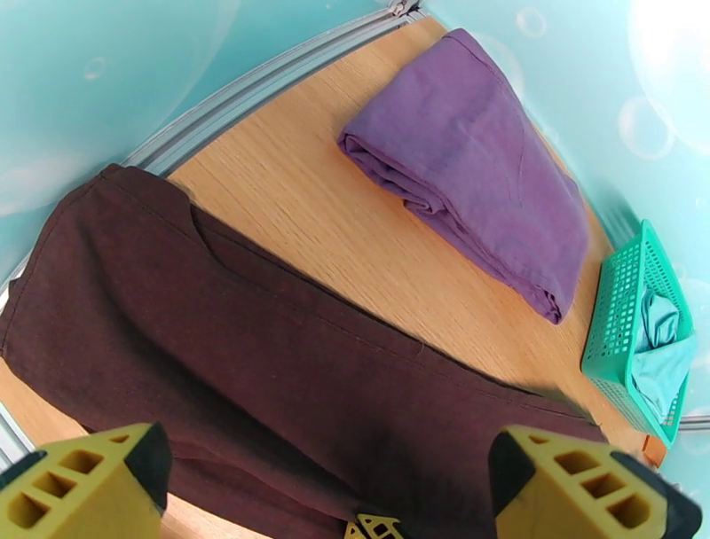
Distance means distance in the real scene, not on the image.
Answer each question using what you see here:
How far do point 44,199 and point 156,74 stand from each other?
0.146m

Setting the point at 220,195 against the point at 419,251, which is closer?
the point at 220,195

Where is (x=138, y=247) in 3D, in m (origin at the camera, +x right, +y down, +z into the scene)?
(-0.152, -0.019, 0.260)

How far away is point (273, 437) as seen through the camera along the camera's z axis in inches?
10.71

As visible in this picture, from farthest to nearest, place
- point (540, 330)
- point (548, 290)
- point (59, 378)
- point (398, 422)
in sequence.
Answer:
point (540, 330)
point (548, 290)
point (398, 422)
point (59, 378)

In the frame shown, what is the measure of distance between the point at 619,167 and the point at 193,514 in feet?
2.345

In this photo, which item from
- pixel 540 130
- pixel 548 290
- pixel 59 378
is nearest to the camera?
pixel 59 378

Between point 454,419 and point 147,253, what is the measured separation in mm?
310

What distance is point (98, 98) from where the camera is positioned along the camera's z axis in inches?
8.55

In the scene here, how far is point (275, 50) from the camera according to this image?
1.235 feet

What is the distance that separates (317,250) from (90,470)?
0.871 ft

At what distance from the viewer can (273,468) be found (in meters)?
0.257

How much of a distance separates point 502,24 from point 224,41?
1.361ft

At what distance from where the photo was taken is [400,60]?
0.397m

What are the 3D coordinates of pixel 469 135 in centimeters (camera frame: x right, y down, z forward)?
(14.5, -14.8, 36.3)

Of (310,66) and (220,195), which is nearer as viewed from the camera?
(220,195)

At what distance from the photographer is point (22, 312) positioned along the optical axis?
0.722ft

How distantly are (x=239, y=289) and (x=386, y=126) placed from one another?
20.0 centimetres

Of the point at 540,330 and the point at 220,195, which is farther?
the point at 540,330

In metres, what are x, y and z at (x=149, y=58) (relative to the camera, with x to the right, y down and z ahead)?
(-0.147, -0.170, 0.229)

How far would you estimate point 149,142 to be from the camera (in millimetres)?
323

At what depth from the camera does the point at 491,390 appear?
34.0 cm

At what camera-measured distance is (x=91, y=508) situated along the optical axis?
4.7 centimetres
